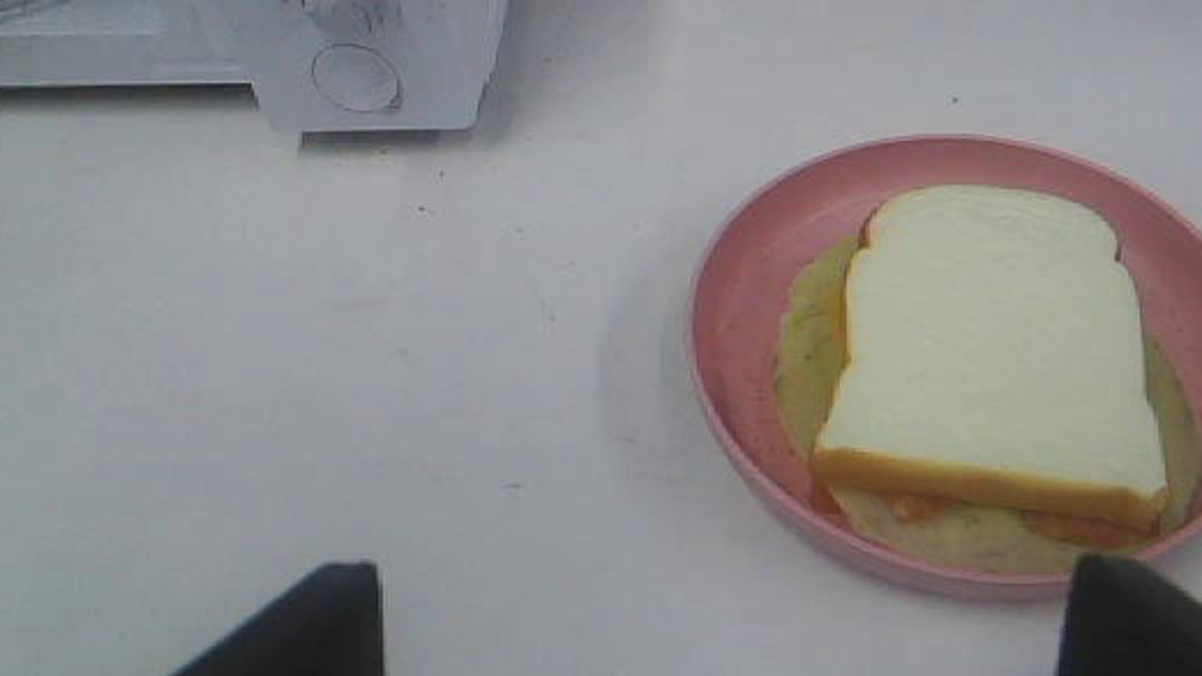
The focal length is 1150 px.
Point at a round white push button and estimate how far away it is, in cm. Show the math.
Location: (356, 77)
Edge pixels: (312, 78), (397, 78)
Span in pixels = 397 - 312 = 85 px
Actual span ≈ 3.7 cm
Distance = focal length · actual span / span in pixels = 1150 · 3.7 / 85 = 50.1 cm
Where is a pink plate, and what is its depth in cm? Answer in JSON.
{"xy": [1200, 319], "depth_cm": 43.3}
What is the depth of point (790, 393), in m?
0.410
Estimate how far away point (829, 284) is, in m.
0.428
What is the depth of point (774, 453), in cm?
40.6
